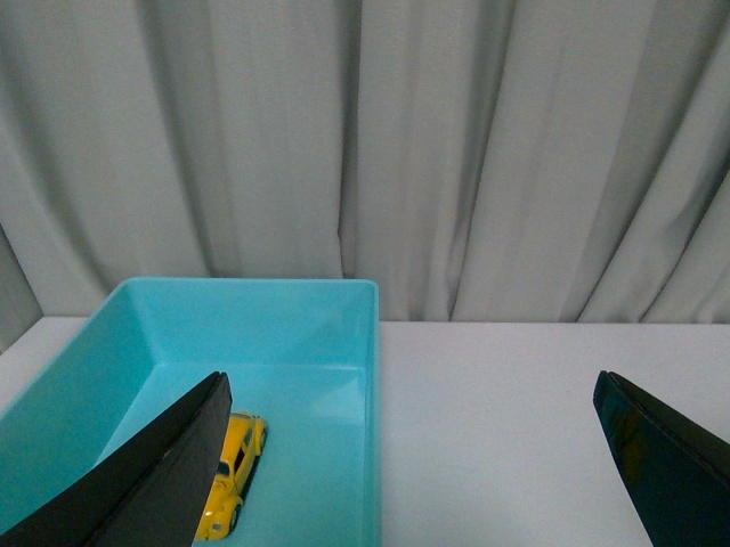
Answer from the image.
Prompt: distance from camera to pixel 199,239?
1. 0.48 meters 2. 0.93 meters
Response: 1

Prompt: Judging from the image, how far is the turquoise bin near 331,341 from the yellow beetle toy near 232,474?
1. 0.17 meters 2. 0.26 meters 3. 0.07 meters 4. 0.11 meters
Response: 1

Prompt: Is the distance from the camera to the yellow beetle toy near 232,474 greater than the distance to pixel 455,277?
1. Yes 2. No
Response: 2

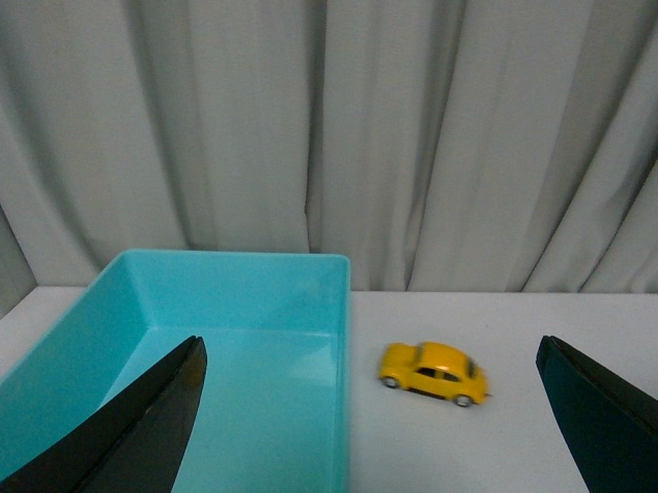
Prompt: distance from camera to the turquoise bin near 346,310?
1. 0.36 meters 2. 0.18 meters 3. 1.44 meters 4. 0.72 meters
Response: 1

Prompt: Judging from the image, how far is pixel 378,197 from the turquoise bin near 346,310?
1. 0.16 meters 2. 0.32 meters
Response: 1

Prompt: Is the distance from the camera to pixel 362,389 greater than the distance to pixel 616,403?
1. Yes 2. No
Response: 1

